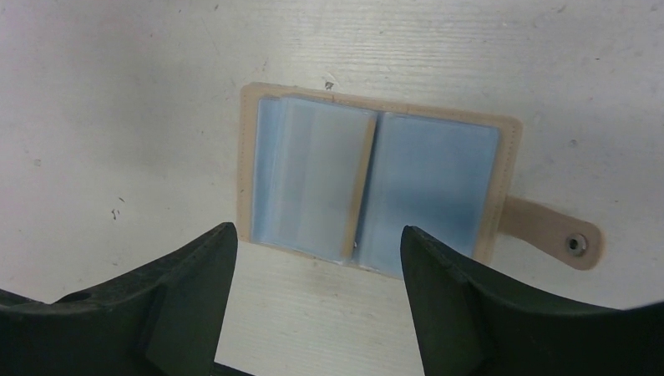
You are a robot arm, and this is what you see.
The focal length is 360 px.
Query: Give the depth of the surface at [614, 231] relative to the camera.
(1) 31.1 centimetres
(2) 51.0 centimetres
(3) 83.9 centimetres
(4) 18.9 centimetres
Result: 4
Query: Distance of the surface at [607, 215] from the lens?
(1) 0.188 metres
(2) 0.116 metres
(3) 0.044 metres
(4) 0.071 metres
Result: 1
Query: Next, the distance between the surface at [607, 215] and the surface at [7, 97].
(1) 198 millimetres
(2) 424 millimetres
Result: 2
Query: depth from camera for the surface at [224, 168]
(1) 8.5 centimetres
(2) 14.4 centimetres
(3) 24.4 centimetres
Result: 3
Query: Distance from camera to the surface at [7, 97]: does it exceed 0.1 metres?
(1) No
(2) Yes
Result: 2
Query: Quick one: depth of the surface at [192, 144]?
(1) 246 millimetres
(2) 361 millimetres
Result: 1
